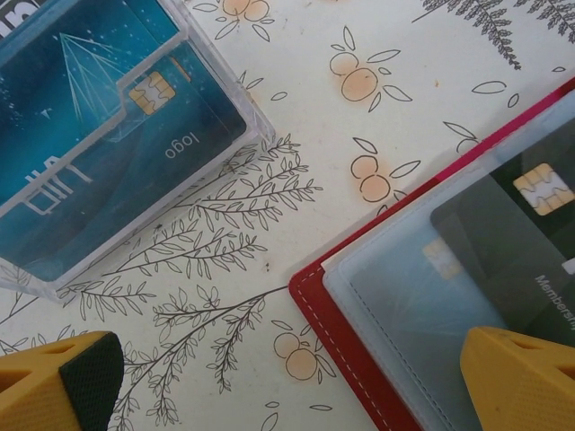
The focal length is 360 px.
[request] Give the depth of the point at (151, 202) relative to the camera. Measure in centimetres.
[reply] 12.3 cm.
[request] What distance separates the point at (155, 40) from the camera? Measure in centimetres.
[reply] 9.6 cm.
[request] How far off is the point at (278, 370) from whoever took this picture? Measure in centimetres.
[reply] 11.5 cm.
